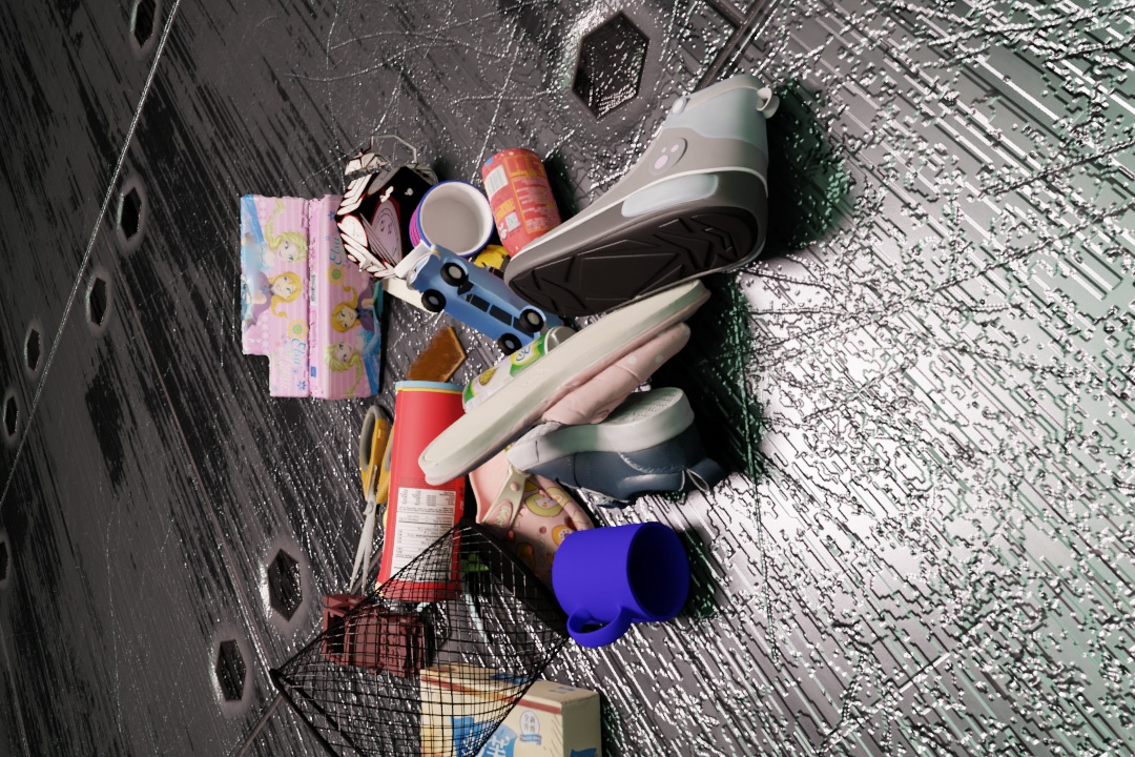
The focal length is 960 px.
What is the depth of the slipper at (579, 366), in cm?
77.3
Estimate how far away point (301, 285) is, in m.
1.050
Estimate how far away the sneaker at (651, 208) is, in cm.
79.2
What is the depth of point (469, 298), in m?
0.874
